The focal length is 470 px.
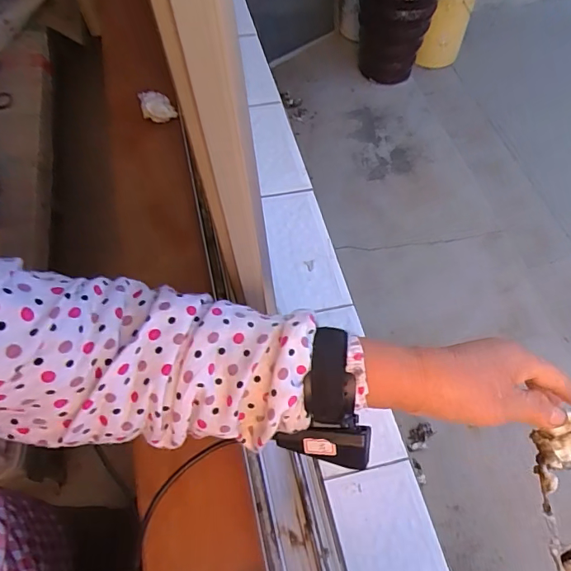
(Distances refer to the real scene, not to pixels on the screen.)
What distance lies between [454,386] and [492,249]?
1.484m

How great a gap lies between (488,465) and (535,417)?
41.98 inches

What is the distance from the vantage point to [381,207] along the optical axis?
1.803 metres

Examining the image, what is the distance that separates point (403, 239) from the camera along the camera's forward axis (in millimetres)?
1701

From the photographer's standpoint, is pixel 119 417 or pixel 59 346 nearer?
pixel 59 346

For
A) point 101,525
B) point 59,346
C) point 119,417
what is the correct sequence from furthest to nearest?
point 101,525 > point 119,417 > point 59,346

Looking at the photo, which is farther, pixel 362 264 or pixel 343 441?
pixel 362 264

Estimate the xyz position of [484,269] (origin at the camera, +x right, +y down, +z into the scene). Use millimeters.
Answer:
(703, -56, 1626)

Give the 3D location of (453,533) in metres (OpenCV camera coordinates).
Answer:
(0.435, 0.642, 1.168)

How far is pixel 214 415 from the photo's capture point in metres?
0.314

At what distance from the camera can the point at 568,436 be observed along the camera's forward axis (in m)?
0.345

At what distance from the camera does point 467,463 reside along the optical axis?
125.3cm

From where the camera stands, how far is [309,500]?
45.4 centimetres

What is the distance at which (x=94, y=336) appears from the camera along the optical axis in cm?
29.1

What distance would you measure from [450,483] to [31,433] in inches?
46.85

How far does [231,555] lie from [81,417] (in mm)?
233

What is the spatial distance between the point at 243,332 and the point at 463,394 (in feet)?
0.507

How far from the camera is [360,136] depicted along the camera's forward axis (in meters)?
1.961

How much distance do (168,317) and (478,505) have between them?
1.218 meters

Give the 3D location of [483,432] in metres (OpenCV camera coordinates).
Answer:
(0.552, 0.409, 1.264)

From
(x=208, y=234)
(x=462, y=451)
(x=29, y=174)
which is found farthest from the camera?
(x=29, y=174)

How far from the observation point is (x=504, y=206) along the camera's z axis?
5.724 ft

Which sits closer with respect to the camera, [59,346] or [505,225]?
[59,346]
